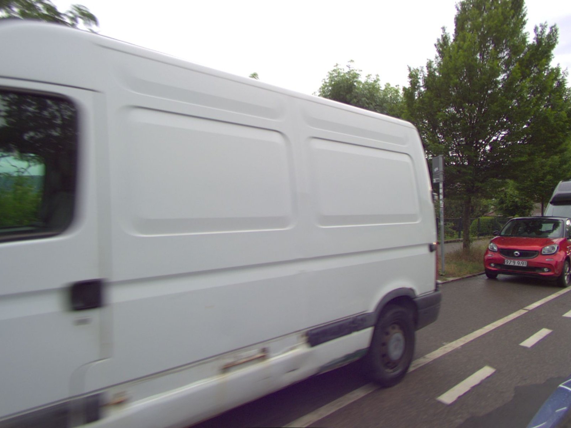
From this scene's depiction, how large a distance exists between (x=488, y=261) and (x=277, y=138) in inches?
320

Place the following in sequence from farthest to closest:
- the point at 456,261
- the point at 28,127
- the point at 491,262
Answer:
the point at 456,261
the point at 491,262
the point at 28,127

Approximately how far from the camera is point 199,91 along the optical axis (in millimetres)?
2108

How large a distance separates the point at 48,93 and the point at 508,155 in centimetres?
1066

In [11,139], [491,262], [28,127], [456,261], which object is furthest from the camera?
[456,261]

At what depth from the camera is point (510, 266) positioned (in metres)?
8.27

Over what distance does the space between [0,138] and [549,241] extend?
9.58m

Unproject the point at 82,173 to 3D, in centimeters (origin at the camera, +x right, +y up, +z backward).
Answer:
(-92, 18, -161)

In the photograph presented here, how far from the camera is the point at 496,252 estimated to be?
8.59 metres

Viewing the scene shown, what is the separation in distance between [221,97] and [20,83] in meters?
1.01

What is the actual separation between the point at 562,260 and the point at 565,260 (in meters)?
0.06

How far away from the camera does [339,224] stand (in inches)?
107

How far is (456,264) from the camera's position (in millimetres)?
9255

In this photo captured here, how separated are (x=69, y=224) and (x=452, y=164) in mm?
9830

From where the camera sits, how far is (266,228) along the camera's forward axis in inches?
88.2

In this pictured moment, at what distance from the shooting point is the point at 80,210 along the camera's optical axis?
160 centimetres

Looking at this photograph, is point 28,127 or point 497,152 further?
point 497,152

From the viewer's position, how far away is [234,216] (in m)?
2.12

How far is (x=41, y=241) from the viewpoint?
1.51 metres

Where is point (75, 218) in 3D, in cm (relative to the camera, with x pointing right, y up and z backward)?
(-95, -2, -161)

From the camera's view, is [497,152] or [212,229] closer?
[212,229]

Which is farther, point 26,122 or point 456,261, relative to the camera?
point 456,261

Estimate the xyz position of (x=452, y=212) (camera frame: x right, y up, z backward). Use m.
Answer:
(16.09, 0.11, -34.08)
